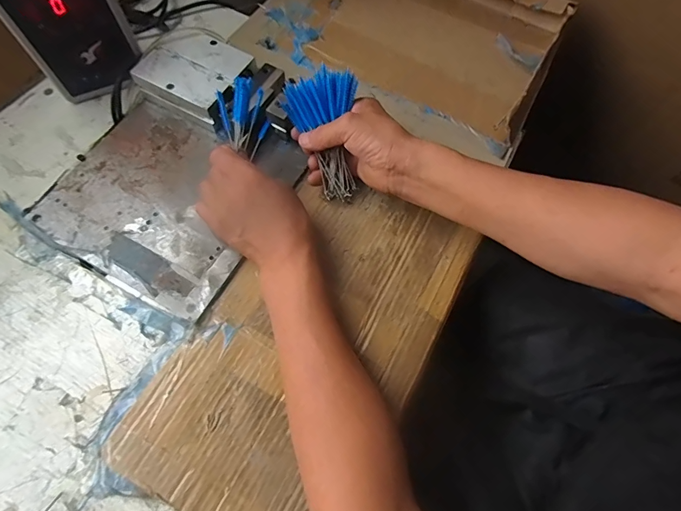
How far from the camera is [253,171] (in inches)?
14.38

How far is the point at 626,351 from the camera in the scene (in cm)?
45.1

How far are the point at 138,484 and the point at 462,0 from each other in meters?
0.747

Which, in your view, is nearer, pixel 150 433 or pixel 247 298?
pixel 150 433

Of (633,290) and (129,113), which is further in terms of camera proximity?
(129,113)

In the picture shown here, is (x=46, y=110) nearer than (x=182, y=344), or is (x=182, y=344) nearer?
(x=182, y=344)

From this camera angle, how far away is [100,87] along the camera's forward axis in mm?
499

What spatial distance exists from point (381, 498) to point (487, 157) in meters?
0.392

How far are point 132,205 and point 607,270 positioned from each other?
1.532ft

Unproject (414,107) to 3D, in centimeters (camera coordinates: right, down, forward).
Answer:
(9.6, -19.1, 51.0)

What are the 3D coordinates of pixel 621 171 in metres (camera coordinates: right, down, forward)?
(0.587, -0.175, 0.821)

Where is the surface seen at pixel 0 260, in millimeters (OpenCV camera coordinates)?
(-358, 5, 414)

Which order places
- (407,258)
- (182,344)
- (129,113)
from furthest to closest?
1. (129,113)
2. (407,258)
3. (182,344)

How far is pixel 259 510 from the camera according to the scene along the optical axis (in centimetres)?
33.1

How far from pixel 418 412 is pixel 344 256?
0.193m

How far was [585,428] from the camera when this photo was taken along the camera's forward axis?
1.290 feet

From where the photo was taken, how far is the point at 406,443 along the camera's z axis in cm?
41.3

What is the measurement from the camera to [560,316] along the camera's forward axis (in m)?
0.480

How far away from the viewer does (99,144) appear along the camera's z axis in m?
0.467

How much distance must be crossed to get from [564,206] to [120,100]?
0.507m

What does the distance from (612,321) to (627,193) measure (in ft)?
0.686

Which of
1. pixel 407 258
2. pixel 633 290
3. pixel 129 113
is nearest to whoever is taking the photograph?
pixel 633 290

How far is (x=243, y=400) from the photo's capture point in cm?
36.4
